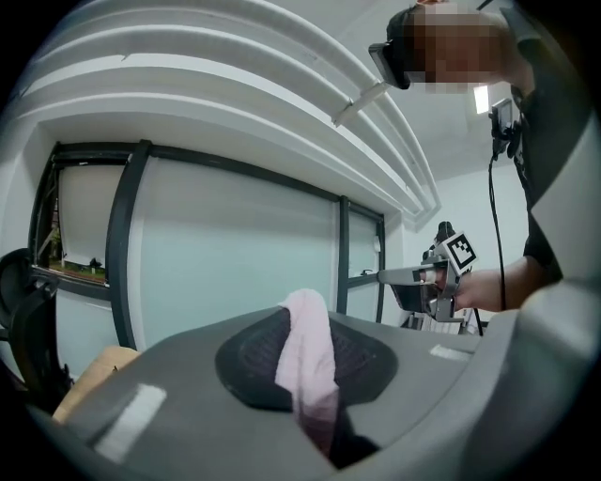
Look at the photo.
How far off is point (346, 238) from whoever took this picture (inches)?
55.5
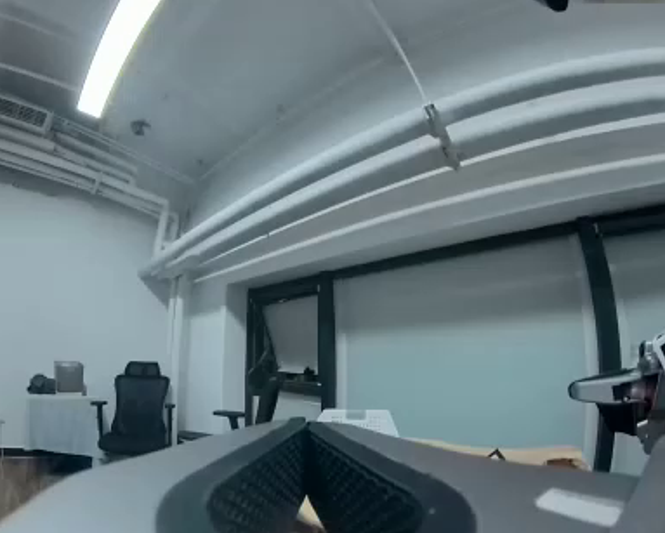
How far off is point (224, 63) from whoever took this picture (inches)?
71.5
